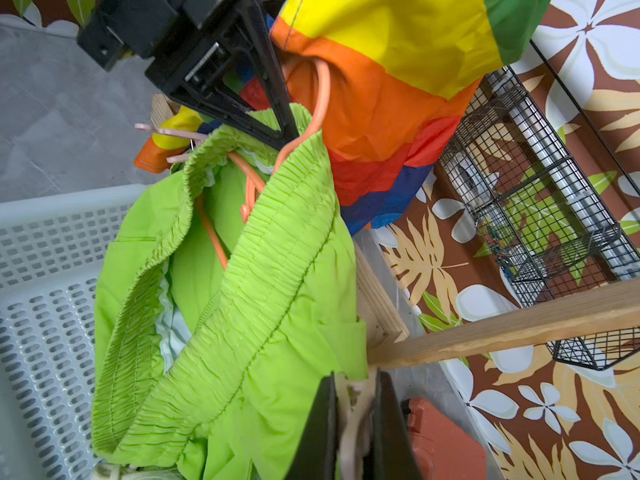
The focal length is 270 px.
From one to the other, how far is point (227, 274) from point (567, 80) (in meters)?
0.538

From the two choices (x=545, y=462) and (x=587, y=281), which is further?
(x=545, y=462)

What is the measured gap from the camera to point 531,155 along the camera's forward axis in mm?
429

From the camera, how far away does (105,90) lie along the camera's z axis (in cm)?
47.8

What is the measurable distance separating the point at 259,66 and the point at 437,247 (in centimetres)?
55.0

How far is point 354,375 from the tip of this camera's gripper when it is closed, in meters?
0.048

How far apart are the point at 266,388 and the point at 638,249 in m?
0.548

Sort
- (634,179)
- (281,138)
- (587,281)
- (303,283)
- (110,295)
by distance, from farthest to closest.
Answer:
(587,281) > (634,179) > (110,295) > (281,138) > (303,283)

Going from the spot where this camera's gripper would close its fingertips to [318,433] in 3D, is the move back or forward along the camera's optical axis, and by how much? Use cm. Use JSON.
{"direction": "back", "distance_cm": 2.3}

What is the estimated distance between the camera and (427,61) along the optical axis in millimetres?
185

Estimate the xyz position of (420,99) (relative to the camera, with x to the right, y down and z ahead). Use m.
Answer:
(0.088, -0.115, 0.228)

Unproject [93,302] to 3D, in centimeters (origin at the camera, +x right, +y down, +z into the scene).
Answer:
(-27.4, 7.0, 34.9)

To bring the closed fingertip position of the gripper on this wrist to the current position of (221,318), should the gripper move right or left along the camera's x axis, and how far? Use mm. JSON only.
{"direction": "left", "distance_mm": 75}

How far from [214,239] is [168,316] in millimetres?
111

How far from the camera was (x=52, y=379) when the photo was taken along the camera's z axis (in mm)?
306

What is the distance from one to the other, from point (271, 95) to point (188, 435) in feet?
0.815

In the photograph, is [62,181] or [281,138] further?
[62,181]

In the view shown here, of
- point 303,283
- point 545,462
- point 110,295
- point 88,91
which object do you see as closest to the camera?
point 303,283

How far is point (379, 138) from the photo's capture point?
226 millimetres

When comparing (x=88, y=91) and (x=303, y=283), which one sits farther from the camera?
(x=88, y=91)

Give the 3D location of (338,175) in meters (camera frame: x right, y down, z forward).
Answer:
(0.017, -0.053, 0.235)

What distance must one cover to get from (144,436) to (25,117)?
444 millimetres

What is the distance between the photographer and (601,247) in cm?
37.1

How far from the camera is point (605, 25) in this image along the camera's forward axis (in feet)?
1.107

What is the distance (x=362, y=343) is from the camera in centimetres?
14.6

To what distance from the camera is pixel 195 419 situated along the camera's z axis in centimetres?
20.8

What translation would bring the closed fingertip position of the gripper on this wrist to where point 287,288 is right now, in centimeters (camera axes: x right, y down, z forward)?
(-3.0, -2.5, 6.3)
